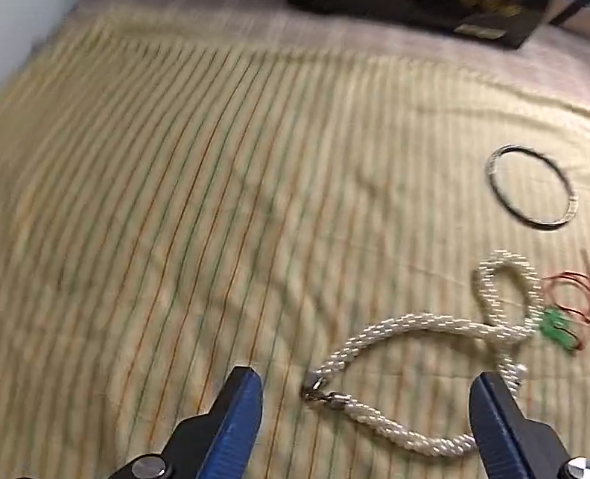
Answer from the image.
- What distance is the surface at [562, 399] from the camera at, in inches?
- approximately 8.2 inches
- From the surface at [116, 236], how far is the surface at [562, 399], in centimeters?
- approximately 25.6 centimeters
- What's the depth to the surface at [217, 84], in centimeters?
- approximately 29.9 centimeters
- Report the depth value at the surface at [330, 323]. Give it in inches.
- approximately 8.7 inches
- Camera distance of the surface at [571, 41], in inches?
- approximately 16.5 inches
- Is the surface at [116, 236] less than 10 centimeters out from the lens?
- no
